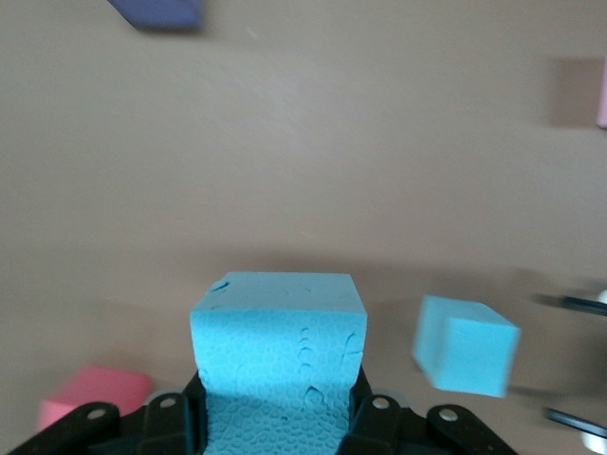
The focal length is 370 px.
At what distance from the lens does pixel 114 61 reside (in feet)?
1.018

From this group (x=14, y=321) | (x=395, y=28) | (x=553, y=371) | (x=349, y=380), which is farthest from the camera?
(x=553, y=371)

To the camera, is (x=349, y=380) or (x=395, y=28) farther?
(x=395, y=28)

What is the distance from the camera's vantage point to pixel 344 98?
0.321m

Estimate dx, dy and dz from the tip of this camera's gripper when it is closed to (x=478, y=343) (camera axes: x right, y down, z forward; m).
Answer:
(0.148, 0.027, 0.128)

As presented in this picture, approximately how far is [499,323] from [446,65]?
0.734 feet

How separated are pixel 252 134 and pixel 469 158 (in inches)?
7.76

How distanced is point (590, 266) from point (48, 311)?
516 millimetres

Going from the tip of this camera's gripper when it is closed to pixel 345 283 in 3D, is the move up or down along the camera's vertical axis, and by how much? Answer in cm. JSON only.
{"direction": "up", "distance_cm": 3.7}

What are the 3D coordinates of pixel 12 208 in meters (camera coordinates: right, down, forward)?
(-0.262, -0.021, 0.326)

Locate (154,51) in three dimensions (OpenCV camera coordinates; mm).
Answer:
(-130, -153, 310)

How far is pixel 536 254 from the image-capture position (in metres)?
0.348

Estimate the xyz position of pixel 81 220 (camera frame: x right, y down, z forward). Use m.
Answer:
(-0.203, -0.010, 0.329)

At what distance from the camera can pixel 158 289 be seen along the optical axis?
0.341m

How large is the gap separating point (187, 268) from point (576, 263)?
37.0cm

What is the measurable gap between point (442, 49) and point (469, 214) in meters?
0.149

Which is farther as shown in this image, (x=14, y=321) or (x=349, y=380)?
(x=14, y=321)

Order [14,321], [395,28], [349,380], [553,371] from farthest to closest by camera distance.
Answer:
[553,371] > [14,321] > [395,28] > [349,380]

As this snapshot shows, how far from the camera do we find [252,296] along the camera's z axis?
15.2 cm

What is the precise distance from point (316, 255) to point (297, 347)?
209 mm

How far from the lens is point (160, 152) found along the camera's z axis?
323 millimetres

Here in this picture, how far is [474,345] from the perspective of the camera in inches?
11.51

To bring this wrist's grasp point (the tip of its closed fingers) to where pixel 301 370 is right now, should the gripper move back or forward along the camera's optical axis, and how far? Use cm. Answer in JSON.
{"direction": "back", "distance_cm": 3.1}

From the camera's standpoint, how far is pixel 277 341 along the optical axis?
13.3 cm

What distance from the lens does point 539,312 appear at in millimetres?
357

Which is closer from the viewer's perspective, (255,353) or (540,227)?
(255,353)

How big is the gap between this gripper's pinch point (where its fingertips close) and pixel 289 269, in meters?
0.180
